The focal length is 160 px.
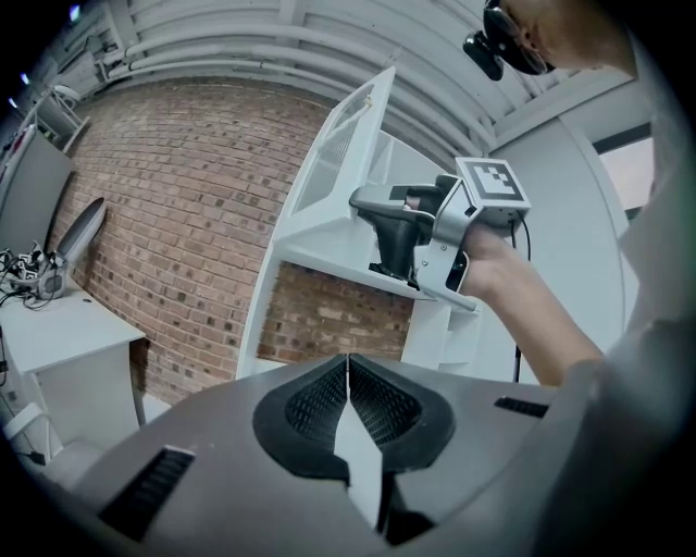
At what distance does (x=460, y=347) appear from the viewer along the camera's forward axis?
73.8 centimetres

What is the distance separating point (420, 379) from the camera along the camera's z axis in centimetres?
7.1

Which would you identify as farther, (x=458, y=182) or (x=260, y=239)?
(x=260, y=239)

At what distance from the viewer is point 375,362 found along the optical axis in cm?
9.3

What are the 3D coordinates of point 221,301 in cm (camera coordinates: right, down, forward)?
(-56.1, 12.0, 61.9)

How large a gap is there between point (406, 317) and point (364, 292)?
0.311 metres

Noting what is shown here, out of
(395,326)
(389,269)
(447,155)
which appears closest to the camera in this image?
(389,269)

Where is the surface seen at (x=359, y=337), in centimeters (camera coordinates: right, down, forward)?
(6.0, 32.6, 81.8)

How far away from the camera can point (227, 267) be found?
63.7 centimetres

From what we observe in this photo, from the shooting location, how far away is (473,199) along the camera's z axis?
11.6 cm

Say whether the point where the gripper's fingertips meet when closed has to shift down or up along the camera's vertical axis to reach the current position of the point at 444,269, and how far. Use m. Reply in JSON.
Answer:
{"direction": "up", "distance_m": 0.059}

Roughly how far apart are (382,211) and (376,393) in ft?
0.554

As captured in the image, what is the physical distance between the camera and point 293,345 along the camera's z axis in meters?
0.710

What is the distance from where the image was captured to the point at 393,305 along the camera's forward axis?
89.3 cm

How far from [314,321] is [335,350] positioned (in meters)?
0.186

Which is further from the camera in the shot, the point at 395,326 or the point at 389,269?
the point at 395,326

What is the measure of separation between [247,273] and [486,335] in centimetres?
124.4

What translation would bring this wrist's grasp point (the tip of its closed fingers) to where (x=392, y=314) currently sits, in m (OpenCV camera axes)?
(0.239, 0.171, 0.778)

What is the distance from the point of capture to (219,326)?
60.7 cm

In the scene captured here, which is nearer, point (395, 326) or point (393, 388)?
point (393, 388)

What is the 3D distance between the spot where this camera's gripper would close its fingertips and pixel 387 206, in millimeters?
144

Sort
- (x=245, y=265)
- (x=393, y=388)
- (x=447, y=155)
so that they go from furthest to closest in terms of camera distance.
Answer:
(x=447, y=155), (x=245, y=265), (x=393, y=388)

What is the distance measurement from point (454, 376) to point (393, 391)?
33 mm

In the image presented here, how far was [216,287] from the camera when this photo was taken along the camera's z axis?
0.616 metres

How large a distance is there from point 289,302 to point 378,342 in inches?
20.24

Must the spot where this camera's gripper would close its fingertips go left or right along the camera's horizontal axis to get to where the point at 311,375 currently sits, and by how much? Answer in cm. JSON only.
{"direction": "left", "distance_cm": 2.7}

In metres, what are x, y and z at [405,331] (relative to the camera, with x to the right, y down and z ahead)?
(0.338, 0.333, 0.912)
